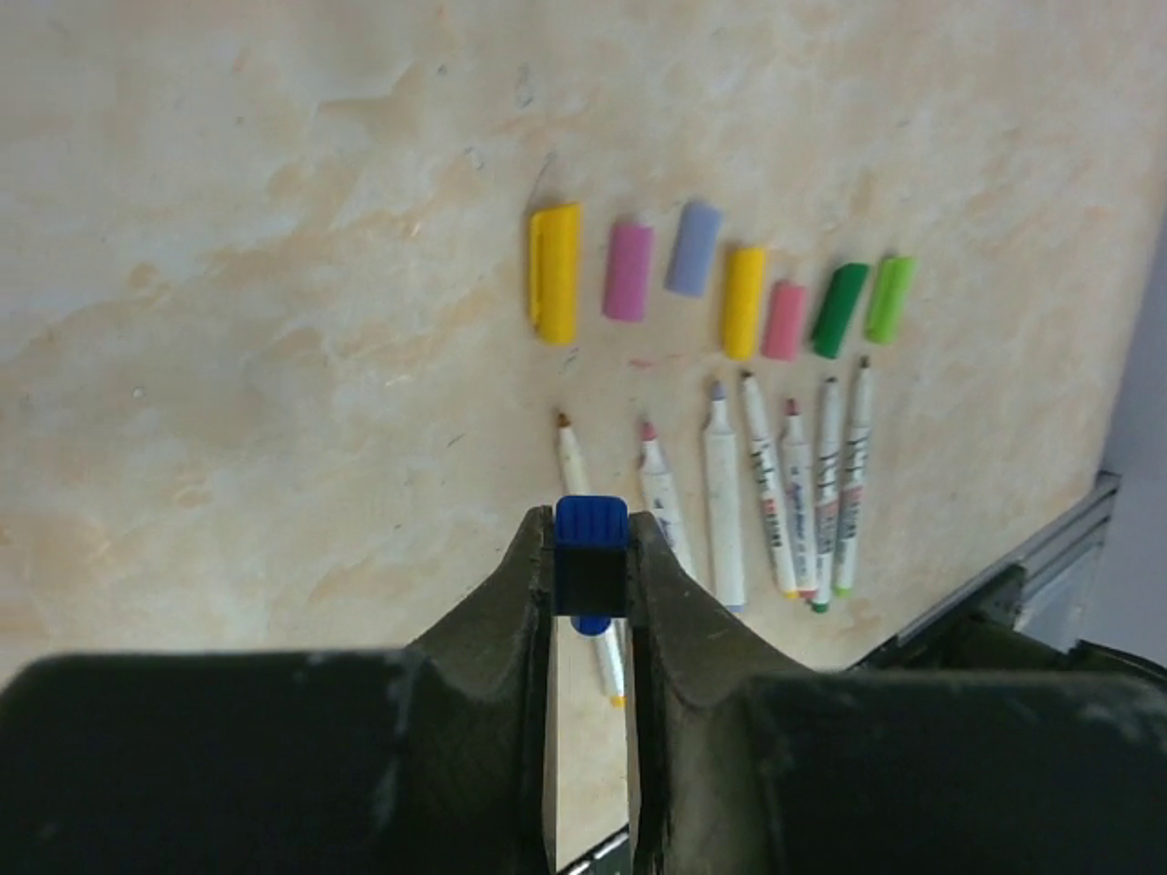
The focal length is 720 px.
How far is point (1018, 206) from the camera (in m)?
0.399
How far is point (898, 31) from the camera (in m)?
0.290
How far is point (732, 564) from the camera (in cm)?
30.8
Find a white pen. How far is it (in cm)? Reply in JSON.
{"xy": [763, 456], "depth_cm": 30.3}
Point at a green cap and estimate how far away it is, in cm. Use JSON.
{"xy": [848, 281], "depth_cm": 30.2}
